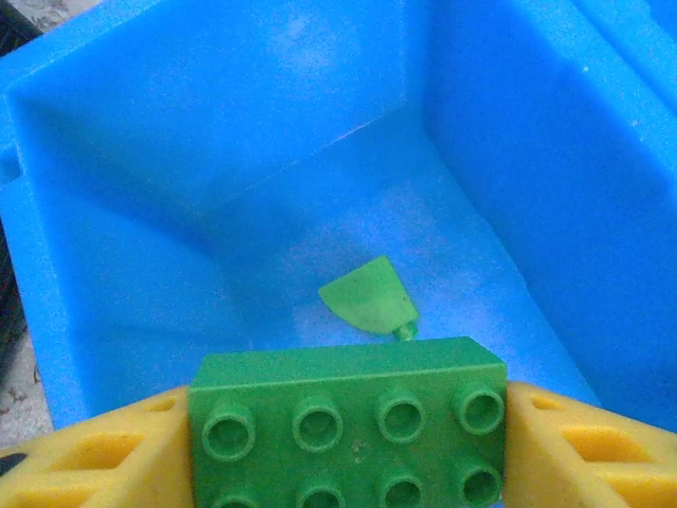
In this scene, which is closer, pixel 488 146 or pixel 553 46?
pixel 553 46

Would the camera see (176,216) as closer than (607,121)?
No

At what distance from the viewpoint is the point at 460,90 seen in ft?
0.522

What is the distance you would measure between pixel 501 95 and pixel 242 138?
109 mm

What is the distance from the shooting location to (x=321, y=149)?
21.6 cm

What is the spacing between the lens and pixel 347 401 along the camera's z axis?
8.0 centimetres

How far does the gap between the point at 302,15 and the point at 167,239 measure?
0.101m

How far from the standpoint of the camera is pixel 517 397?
81 mm

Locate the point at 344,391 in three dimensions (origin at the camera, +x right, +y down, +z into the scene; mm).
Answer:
(0, 26, 80)

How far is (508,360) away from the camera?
0.180m

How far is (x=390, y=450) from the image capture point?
0.082 m

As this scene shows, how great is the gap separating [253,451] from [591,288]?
4.68 inches

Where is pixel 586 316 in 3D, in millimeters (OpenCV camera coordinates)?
(88, 23, 149)

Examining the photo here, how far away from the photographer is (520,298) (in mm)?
186

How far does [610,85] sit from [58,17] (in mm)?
343

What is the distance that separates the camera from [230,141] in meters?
0.183

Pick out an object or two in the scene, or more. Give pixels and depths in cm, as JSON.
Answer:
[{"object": "green brick", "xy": [349, 392], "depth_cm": 8.0}]

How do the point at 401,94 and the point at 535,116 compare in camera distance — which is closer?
the point at 535,116
